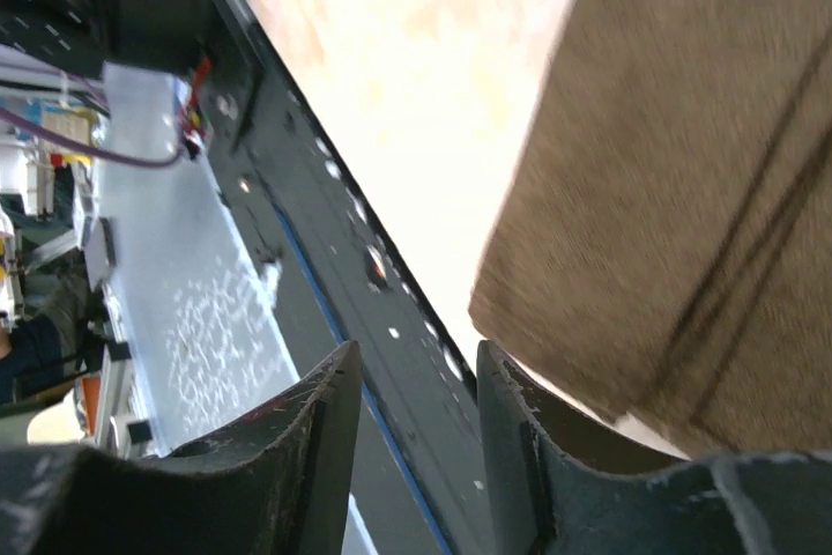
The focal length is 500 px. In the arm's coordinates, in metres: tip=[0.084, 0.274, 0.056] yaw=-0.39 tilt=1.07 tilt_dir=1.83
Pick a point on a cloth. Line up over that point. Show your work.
Cloth: pixel (699, 286)
Going straight down, the gripper lands at: (509, 331)
Error right in the image ≈ 0.062 m
Error up in the image ≈ 0.021 m
Image right, in the arm's axes = (cos(yaw), sin(yaw)) = (cos(-0.39), sin(-0.39)) = (0.925, -0.380)
Image up, in the arm's axes = (-sin(yaw), cos(yaw)) = (0.380, 0.925)
Move = error right · image right + error up · image up = 0.062 · (0.925, -0.380) + 0.021 · (0.380, 0.925) = (0.065, -0.004) m
Goal = tip + move = (0.084, 0.274) + (0.065, -0.004) = (0.149, 0.270) m
Length of the move = √(0.065² + (-0.004)²) = 0.065 m
Lined up to begin with (within 0.02 m)? 0.065 ≥ 0.02, so no
